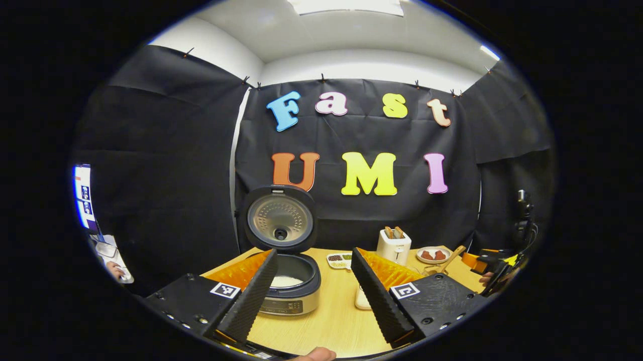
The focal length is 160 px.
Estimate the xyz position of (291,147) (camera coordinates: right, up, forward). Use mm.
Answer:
(-190, 249, 981)

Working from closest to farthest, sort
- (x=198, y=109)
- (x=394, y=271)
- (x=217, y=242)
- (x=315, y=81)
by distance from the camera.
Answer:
(x=394, y=271), (x=198, y=109), (x=217, y=242), (x=315, y=81)

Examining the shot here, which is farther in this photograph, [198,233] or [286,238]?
[198,233]

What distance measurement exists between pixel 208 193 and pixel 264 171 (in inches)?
16.03

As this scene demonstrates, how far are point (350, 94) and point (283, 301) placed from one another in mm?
1225

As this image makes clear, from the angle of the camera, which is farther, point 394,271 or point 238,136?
point 238,136

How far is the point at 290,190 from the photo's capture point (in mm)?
410

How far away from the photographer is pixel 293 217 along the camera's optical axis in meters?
0.448

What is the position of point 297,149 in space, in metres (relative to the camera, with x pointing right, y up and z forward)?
(-0.150, 0.231, 0.976)

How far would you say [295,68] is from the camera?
1.101 meters

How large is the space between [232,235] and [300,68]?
165.0 cm

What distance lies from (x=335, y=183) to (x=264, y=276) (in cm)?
85.1

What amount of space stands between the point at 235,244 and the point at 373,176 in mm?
1072

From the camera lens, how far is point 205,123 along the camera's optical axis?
28.99 inches

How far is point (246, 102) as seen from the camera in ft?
3.337

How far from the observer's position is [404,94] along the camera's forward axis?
0.879 metres

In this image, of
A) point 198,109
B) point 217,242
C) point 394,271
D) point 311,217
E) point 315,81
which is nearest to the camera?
point 394,271

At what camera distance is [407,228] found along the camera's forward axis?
2.752 ft

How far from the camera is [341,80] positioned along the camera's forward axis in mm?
945

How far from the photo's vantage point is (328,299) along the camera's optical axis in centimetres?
37.0

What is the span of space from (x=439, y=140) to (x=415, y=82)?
0.597m

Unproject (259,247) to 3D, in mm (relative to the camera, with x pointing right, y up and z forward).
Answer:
(-191, -230, 435)

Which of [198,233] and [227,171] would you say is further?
[227,171]
